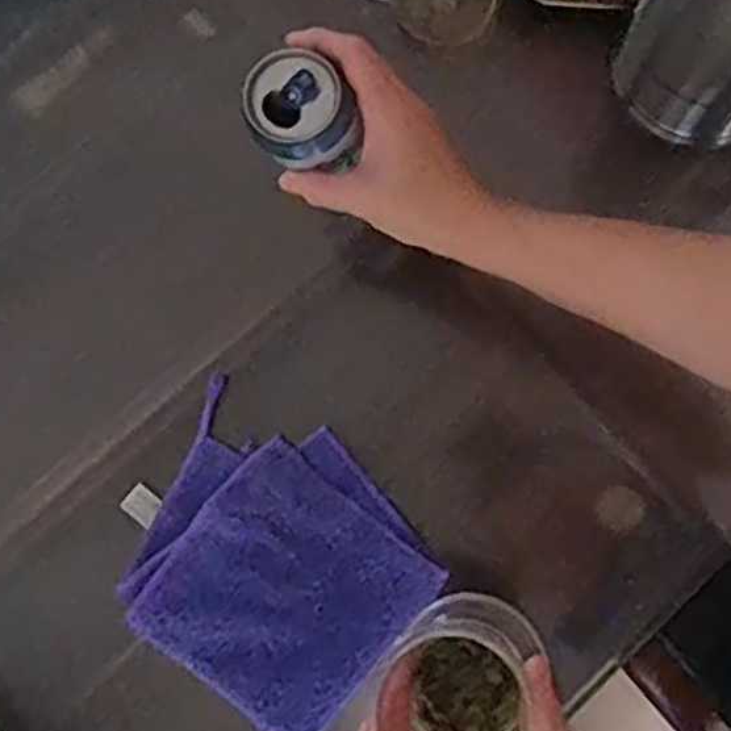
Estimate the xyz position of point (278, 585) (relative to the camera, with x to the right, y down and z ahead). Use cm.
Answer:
(-5.4, 14.0, 60.2)

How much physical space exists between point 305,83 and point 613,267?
0.638ft

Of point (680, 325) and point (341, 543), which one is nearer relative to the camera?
point (680, 325)

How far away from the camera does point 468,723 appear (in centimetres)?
44.1

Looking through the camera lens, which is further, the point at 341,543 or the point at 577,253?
the point at 341,543

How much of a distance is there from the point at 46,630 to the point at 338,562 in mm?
253

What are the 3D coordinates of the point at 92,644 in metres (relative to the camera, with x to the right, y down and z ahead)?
(-0.202, 0.206, 0.720)

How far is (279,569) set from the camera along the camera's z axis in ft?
1.980

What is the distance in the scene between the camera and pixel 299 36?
1.557 feet

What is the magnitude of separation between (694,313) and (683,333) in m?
0.013

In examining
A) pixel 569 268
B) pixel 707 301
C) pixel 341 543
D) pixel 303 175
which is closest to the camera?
pixel 707 301

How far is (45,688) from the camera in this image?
0.685m

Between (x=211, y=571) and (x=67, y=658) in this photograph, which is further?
(x=67, y=658)

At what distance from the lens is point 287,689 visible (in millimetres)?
592

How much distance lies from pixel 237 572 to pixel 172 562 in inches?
1.69

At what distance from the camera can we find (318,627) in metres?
0.596

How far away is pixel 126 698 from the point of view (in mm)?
707

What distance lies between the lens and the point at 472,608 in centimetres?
45.1

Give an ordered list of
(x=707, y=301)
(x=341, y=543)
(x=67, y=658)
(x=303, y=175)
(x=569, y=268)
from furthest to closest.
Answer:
(x=67, y=658) → (x=341, y=543) → (x=303, y=175) → (x=569, y=268) → (x=707, y=301)

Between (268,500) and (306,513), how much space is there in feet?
0.089

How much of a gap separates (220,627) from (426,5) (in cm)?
46.1

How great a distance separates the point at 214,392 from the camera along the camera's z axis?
630 mm

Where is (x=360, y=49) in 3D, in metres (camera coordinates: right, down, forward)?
(-0.003, -0.175, 0.464)
